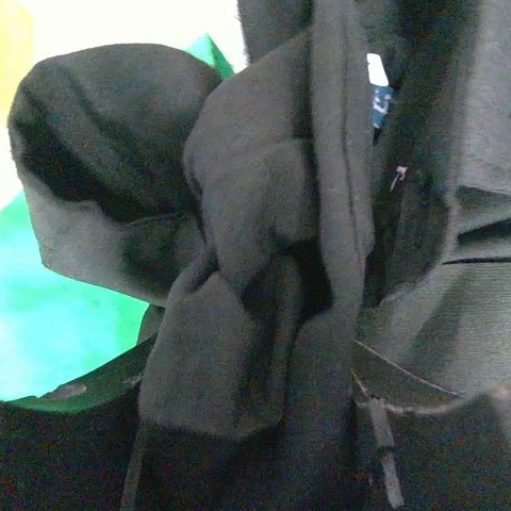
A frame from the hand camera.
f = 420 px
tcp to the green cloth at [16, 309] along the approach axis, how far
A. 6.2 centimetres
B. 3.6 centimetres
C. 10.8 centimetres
B.

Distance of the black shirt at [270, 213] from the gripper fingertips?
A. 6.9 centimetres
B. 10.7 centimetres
A.

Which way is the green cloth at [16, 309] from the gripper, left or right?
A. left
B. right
A.

